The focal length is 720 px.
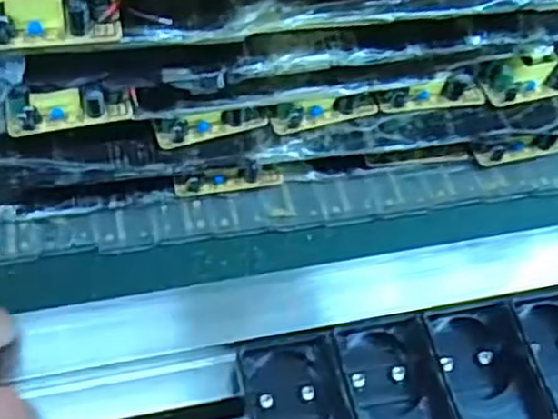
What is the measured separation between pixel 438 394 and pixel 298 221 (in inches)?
5.18

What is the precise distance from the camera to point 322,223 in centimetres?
43.1

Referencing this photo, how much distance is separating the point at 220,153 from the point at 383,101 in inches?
4.01

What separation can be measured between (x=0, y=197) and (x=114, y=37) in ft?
0.444

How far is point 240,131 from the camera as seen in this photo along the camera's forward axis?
0.406 meters

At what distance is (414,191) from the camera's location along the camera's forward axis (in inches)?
17.72

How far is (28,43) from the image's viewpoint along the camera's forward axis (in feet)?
1.007

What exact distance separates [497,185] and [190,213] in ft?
0.618

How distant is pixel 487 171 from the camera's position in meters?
0.463

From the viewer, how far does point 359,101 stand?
0.421m

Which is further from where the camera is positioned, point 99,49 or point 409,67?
point 409,67

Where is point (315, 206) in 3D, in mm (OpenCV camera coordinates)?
(21, -2, 433)

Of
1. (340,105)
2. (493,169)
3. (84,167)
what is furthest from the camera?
(493,169)

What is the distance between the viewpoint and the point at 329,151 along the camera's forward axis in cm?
41.3

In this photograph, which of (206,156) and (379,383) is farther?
(206,156)

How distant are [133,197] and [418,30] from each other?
18.0 cm

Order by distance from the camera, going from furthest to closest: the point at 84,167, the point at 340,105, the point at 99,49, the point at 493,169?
the point at 493,169 → the point at 340,105 → the point at 84,167 → the point at 99,49

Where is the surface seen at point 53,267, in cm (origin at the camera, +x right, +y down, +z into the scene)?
(-12.5, 3.3, 39.3)

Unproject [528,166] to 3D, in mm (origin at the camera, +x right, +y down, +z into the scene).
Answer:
(152, -28, 471)

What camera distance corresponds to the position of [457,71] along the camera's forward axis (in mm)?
427

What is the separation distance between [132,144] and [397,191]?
0.534 feet

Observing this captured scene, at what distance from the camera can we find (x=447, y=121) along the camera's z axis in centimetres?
43.7

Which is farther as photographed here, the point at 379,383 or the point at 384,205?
the point at 384,205
